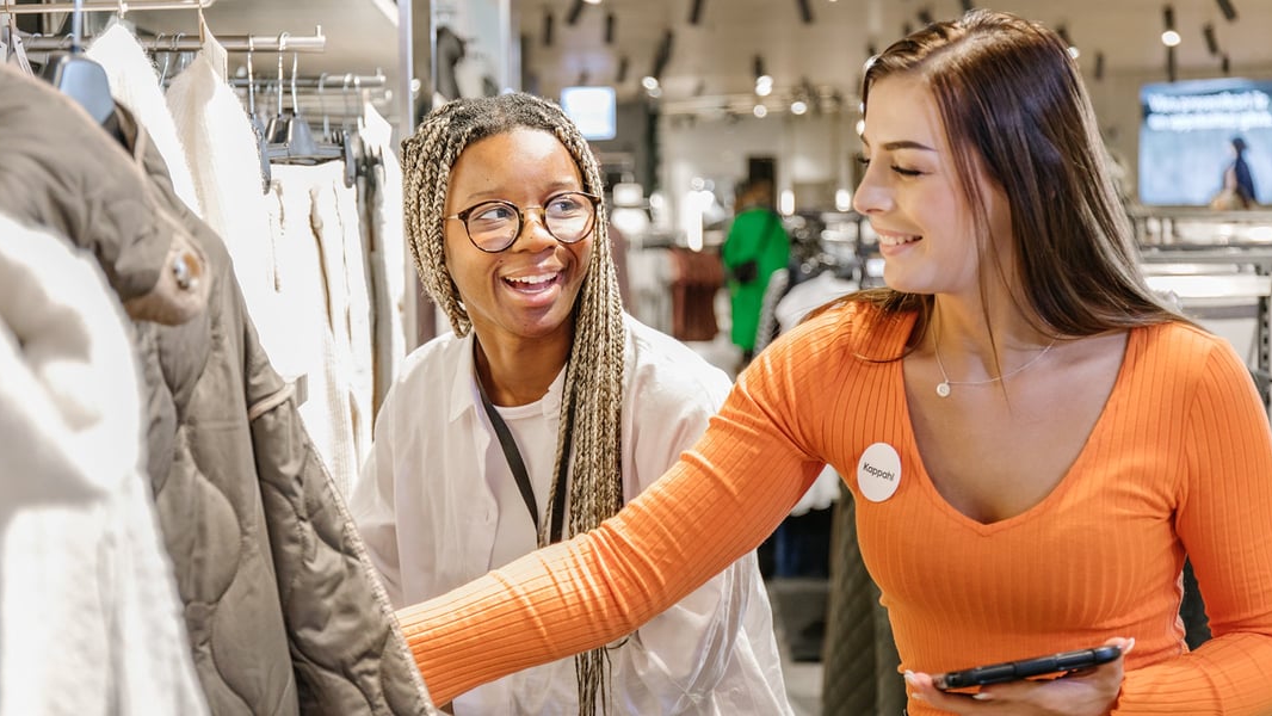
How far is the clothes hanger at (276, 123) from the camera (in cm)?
227.3
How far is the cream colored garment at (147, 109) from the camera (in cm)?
156.0
